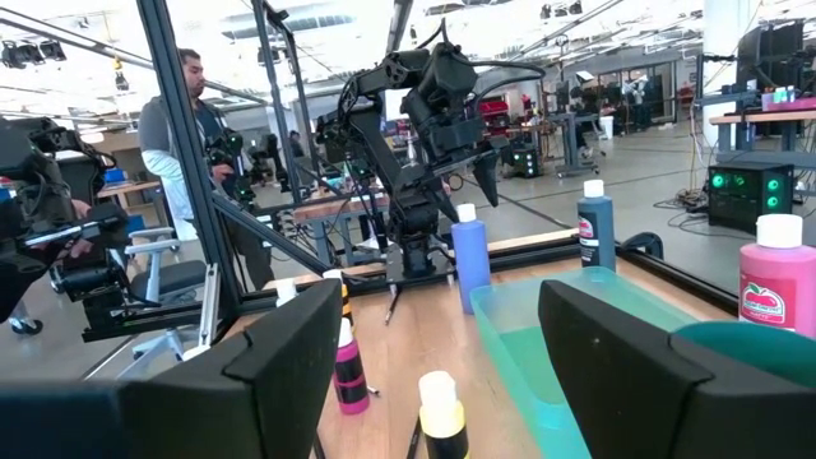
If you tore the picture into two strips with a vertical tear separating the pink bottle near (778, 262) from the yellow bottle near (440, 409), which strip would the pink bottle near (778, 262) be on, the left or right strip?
right
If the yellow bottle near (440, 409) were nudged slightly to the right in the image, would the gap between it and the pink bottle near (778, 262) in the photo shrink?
yes
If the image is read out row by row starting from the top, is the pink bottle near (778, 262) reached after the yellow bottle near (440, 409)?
no
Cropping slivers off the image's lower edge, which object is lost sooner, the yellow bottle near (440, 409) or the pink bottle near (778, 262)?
the yellow bottle
